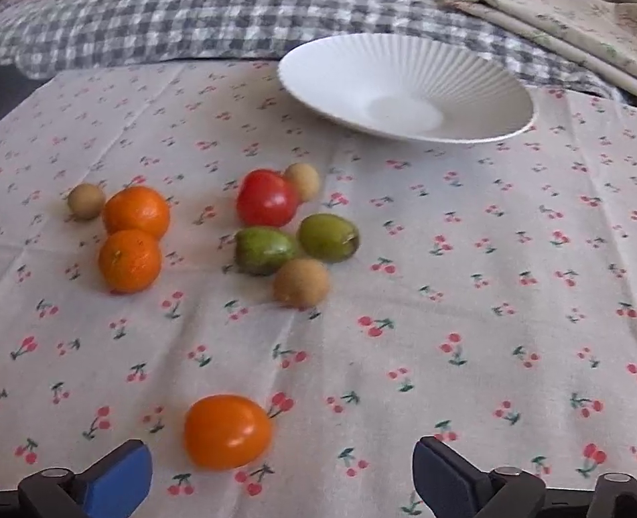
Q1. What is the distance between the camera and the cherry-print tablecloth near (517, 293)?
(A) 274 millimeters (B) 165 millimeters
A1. A

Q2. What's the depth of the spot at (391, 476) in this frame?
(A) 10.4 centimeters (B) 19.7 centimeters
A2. B

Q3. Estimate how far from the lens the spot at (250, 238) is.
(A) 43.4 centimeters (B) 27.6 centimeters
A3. B

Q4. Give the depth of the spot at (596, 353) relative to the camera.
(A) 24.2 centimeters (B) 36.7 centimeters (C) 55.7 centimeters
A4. A

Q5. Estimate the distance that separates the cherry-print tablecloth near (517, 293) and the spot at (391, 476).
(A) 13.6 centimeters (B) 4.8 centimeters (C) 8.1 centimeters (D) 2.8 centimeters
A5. A

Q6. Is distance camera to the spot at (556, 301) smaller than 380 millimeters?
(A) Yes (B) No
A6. A

